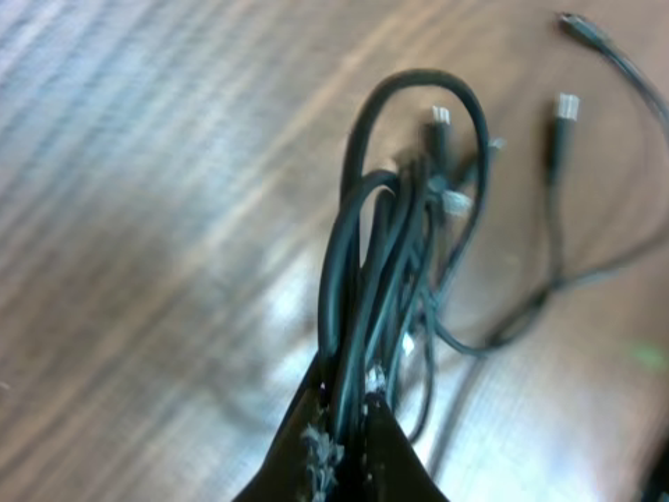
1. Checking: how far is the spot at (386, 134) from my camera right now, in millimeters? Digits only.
211
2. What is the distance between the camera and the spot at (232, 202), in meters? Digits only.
0.186
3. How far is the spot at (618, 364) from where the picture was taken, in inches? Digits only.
12.0
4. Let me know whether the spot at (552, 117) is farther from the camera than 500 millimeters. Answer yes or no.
No
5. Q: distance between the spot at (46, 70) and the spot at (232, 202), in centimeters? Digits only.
7.6
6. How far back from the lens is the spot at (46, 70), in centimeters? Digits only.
15.6
